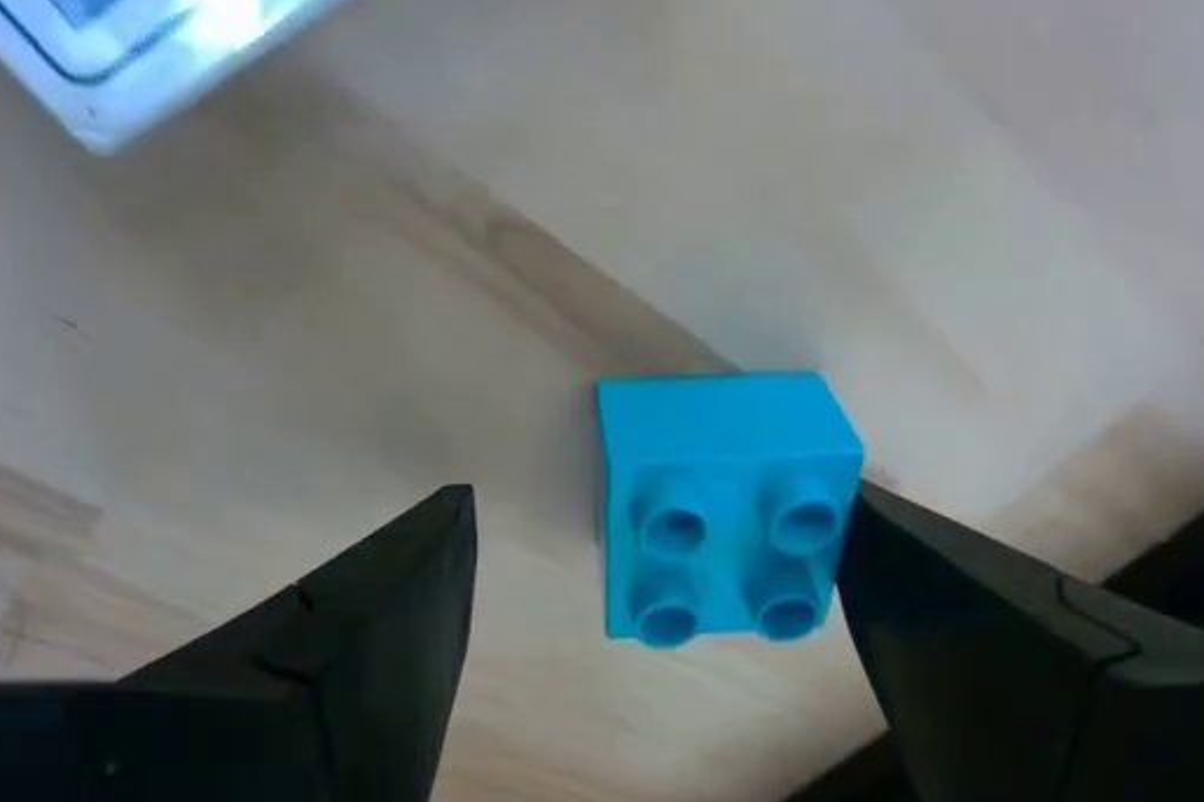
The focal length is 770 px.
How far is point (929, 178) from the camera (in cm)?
10.6
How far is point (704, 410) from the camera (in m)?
0.11
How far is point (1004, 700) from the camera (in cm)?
6.9
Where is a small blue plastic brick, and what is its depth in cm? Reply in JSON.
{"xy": [723, 503], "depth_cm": 10.1}
